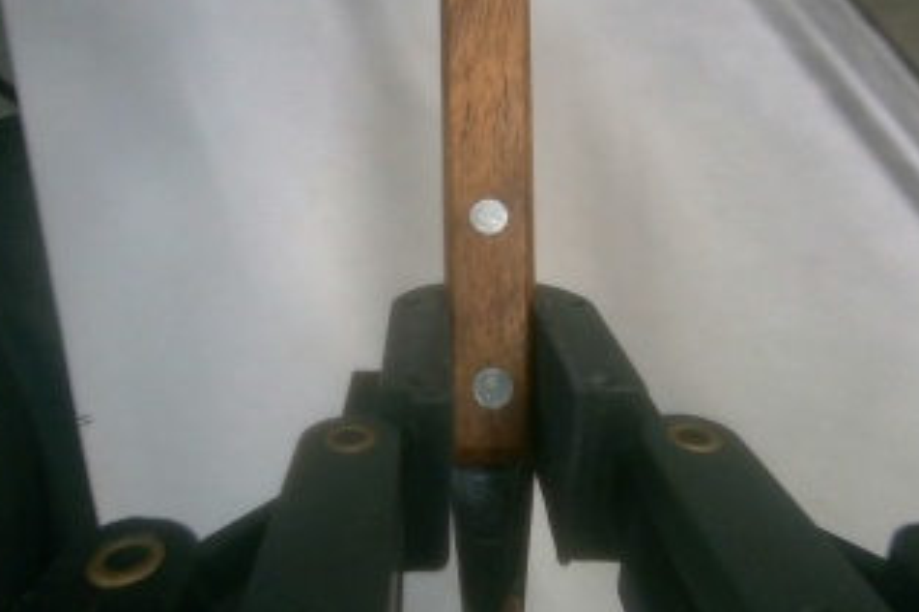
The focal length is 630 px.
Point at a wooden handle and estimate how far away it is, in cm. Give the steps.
Location: (488, 146)
Endpoints: (444, 206), (531, 204)
Apparent size = sqrt((531 - 444)^2 + (206 - 204)^2) = 87 px
Physical size: about 1.2 cm
Distance = focal length * physical size / apparent size = 630 * 1.2 / 87 = 8.7 cm
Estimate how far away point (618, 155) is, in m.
0.172
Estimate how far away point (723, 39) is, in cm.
18.2
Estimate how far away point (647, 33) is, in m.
0.184
